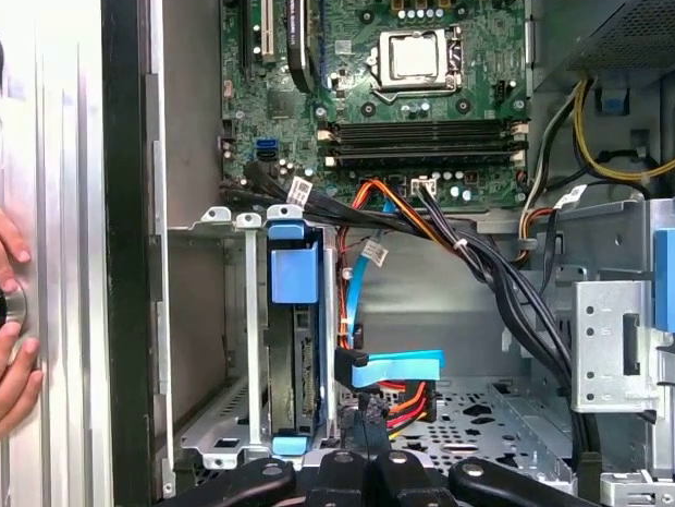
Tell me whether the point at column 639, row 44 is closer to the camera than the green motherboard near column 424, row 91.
Yes.
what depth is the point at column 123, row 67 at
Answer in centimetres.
The point at column 123, row 67 sits about 19.7 cm away.
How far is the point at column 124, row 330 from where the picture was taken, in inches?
I'd estimate 7.8 in.
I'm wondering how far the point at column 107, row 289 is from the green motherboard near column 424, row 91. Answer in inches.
Somewhere around 10.6 in.
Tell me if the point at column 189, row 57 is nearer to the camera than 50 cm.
Yes.
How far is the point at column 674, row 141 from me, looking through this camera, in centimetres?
The camera is 32.8 cm from the point at column 674, row 141.
